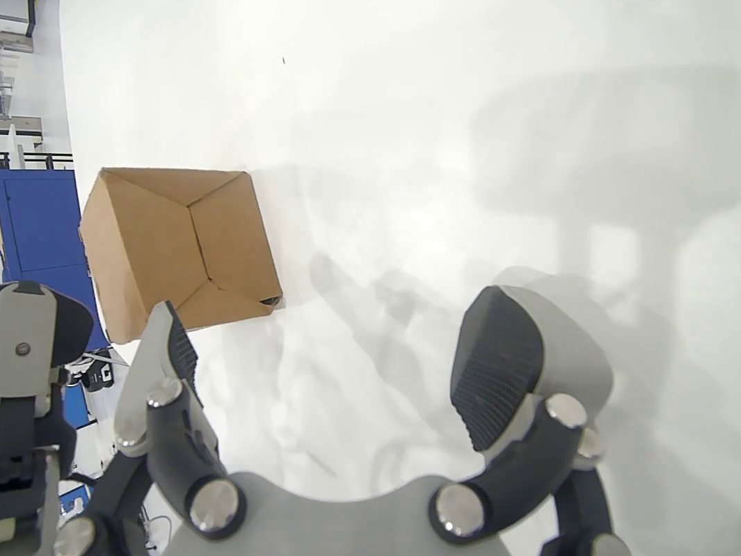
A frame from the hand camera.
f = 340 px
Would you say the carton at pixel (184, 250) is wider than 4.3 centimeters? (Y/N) Y
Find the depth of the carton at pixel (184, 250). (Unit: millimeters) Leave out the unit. 174
